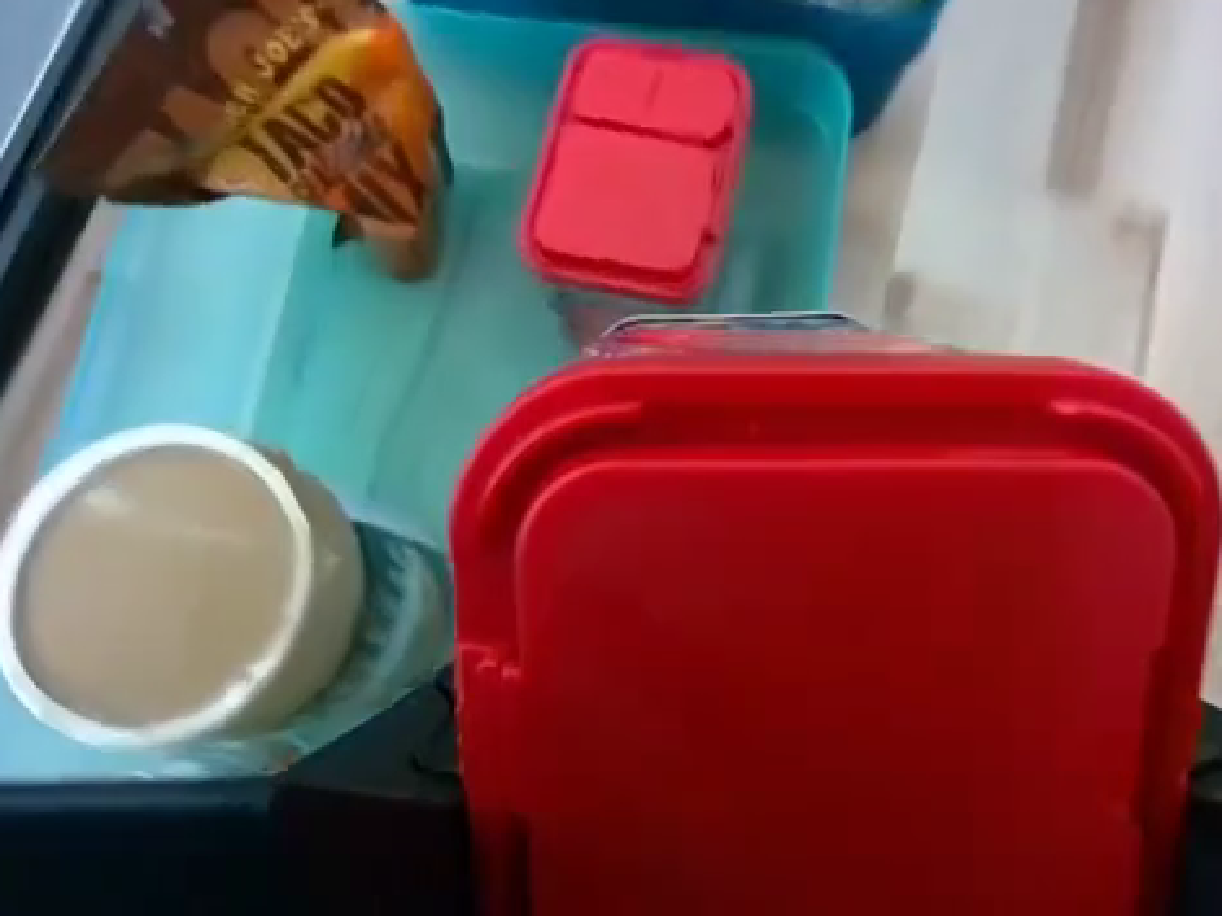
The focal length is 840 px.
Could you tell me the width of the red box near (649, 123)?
About 48 mm.
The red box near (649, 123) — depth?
About 206 mm.
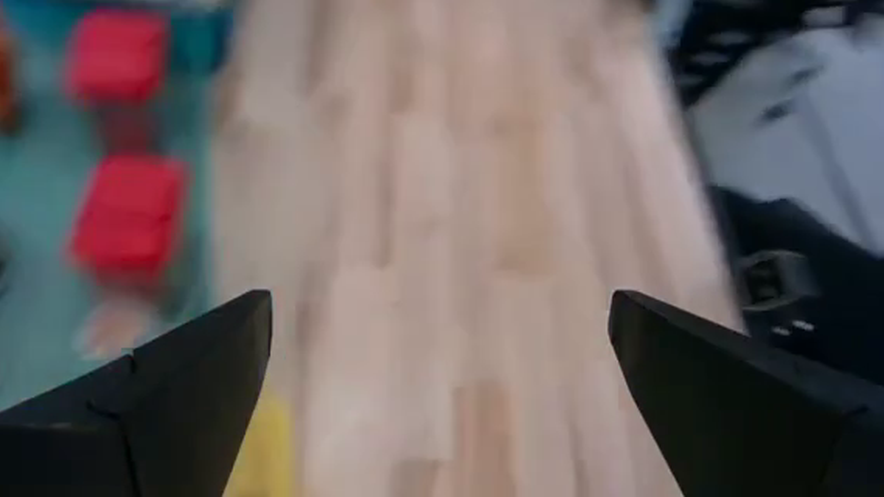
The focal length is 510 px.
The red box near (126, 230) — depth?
About 255 mm.
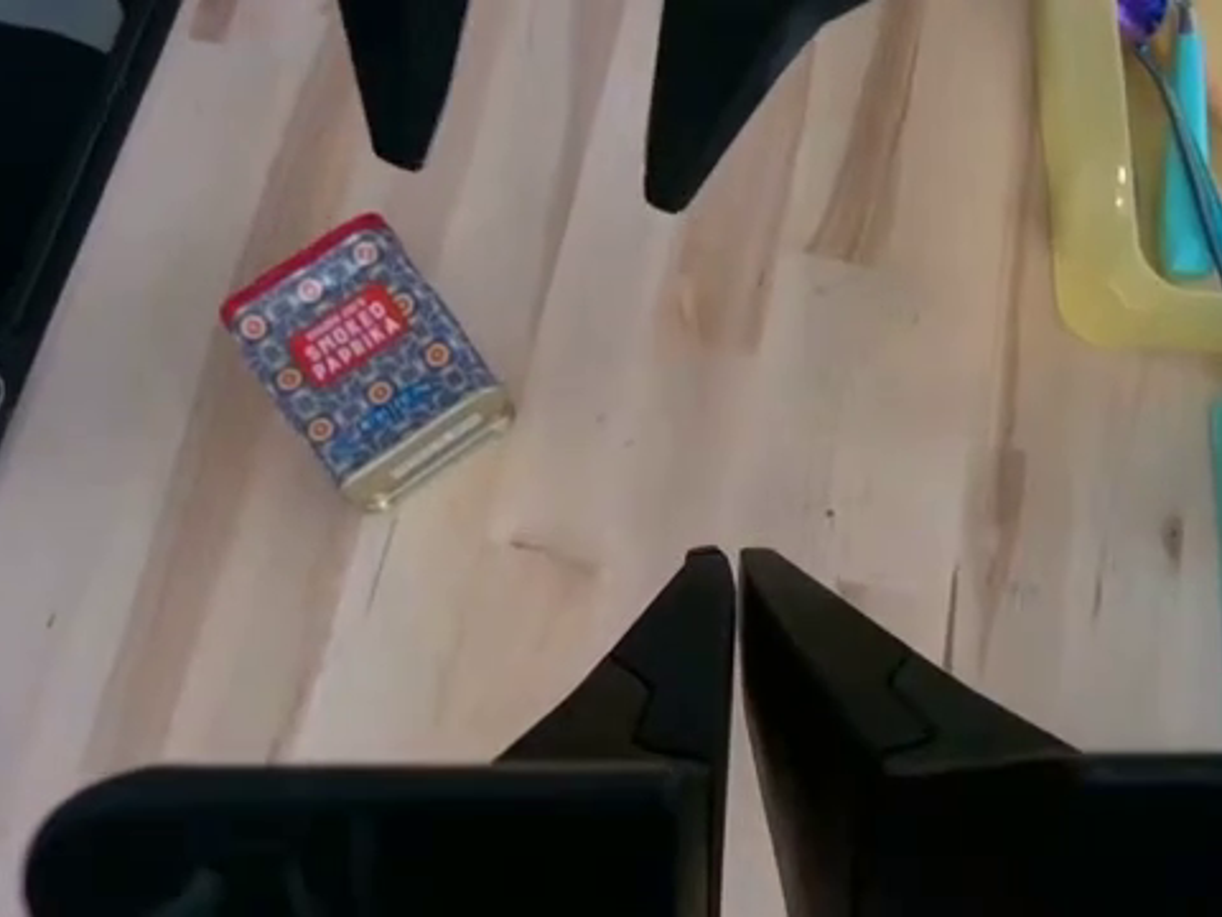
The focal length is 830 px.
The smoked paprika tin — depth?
About 279 mm.
